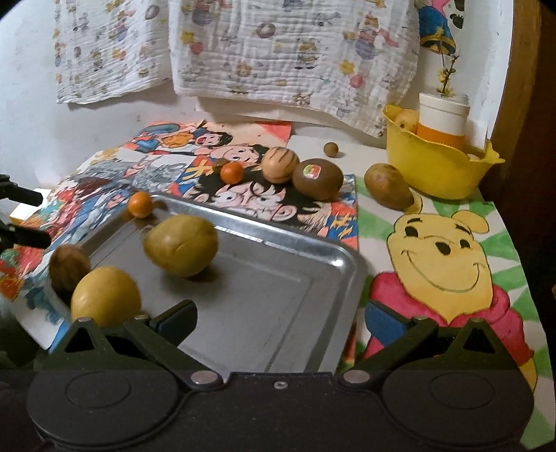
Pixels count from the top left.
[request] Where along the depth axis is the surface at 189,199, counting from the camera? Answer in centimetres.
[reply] 31.4
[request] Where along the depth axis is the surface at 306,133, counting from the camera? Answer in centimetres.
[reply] 51.0
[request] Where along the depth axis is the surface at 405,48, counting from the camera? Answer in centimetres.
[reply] 31.5
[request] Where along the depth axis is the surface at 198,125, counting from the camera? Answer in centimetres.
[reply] 53.8
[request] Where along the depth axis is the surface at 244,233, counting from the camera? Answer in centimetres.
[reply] 27.9
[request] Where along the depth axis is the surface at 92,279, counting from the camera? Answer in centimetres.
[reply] 15.7
